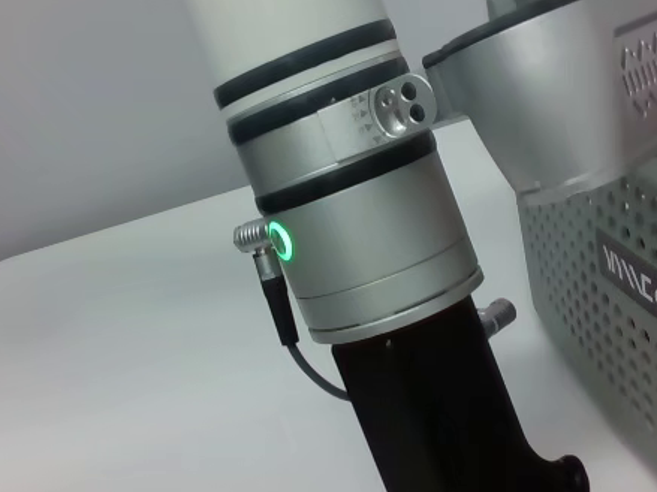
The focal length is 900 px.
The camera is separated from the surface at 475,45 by 238mm.
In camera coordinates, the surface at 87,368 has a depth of 570mm.
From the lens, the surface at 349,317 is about 255mm away.
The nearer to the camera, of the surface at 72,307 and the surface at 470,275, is the surface at 470,275.
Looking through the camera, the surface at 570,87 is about 234mm away.
